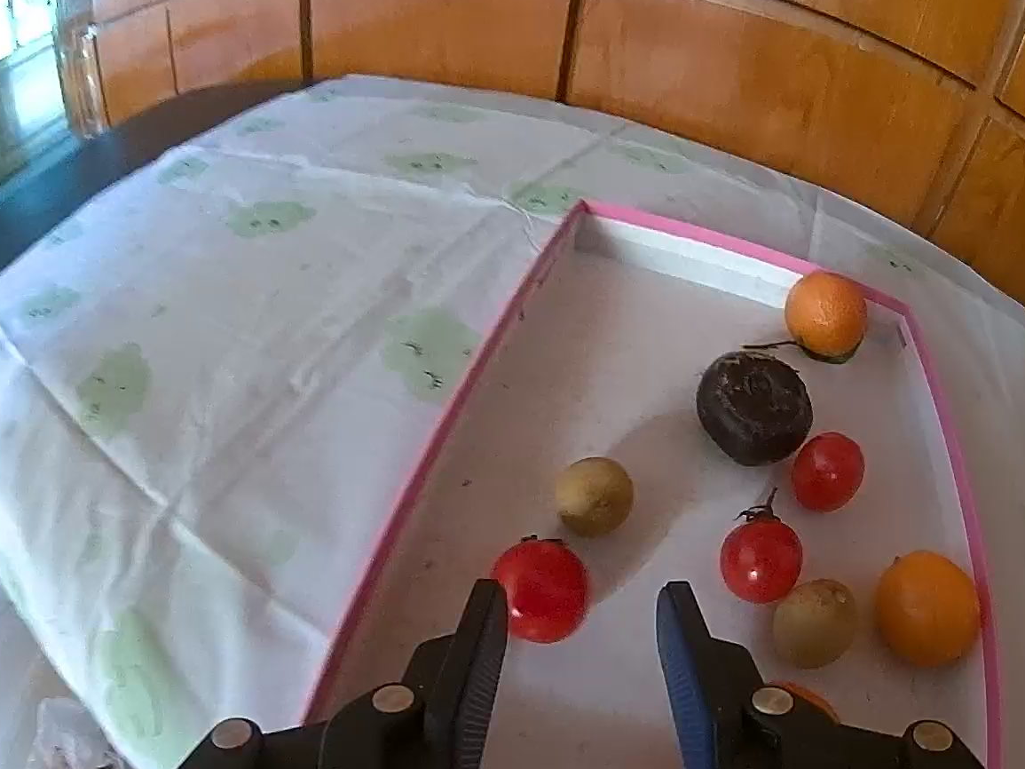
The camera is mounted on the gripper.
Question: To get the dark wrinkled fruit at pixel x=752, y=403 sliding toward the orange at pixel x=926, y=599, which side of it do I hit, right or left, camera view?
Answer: Left.

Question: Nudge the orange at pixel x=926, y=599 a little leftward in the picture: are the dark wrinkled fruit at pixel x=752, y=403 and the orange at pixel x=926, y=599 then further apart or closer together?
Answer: Closer together.

